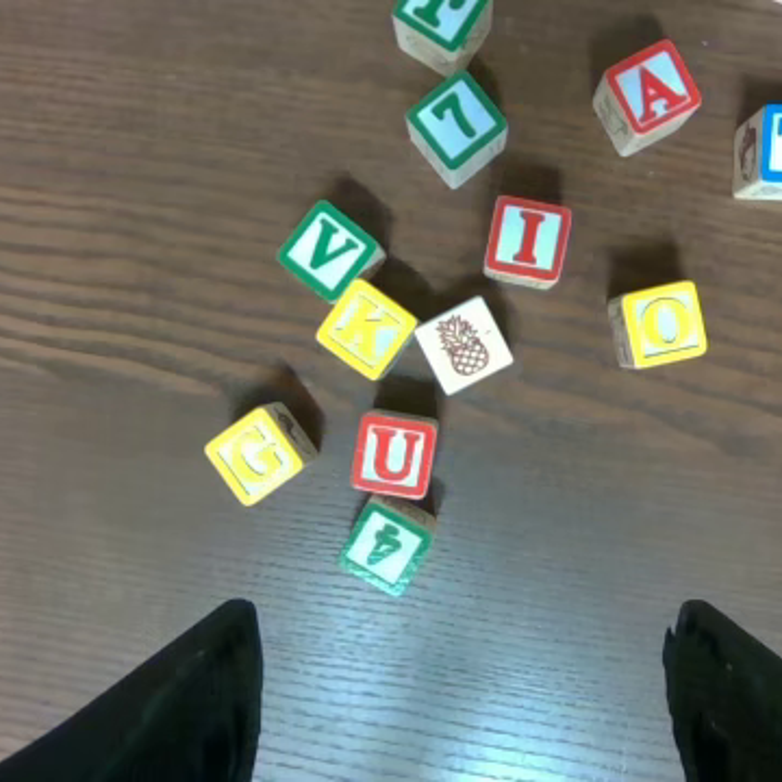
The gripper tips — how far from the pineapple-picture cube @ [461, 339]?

7.5 in

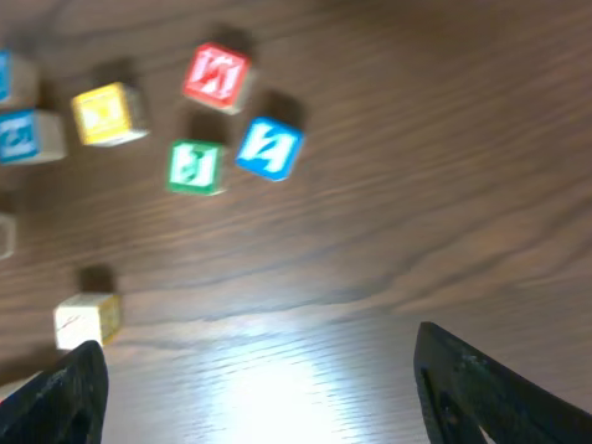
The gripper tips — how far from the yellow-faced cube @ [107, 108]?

8.0 in

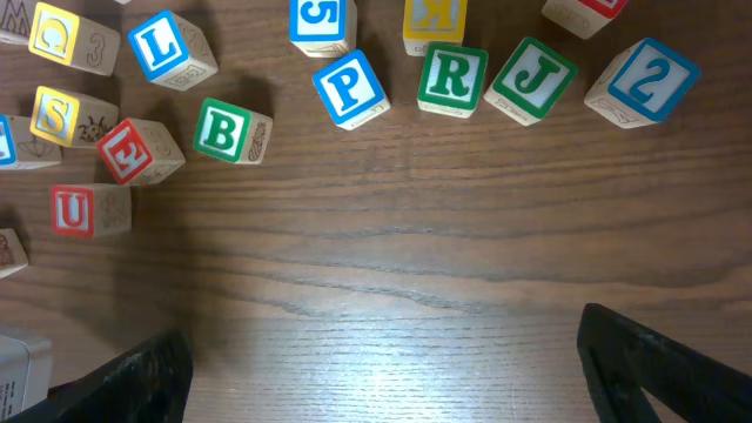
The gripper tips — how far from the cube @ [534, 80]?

6.0 in

